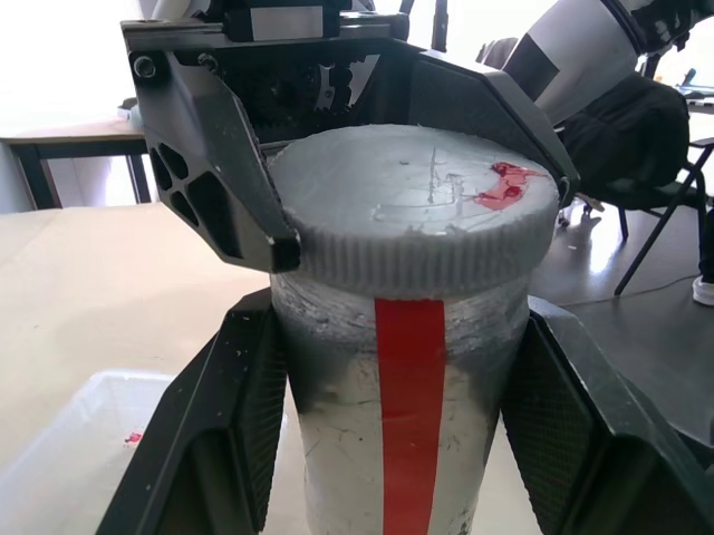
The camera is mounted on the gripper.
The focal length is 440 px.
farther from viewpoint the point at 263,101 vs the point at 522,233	the point at 263,101
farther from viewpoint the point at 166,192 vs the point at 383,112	the point at 383,112
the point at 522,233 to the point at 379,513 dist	59 mm
